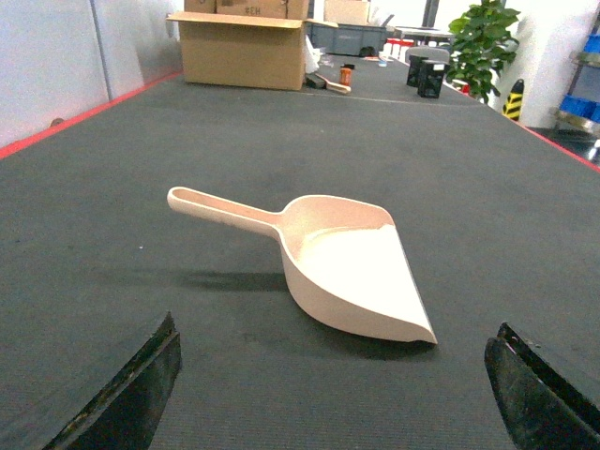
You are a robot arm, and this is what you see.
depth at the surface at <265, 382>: 32.9 cm.
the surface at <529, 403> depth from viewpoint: 8.4 cm.
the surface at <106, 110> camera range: 115.3 cm.
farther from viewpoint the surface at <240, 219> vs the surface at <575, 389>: The surface at <240, 219>.
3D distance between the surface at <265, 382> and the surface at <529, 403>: 27.6 cm.
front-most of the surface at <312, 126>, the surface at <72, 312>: The surface at <72, 312>.
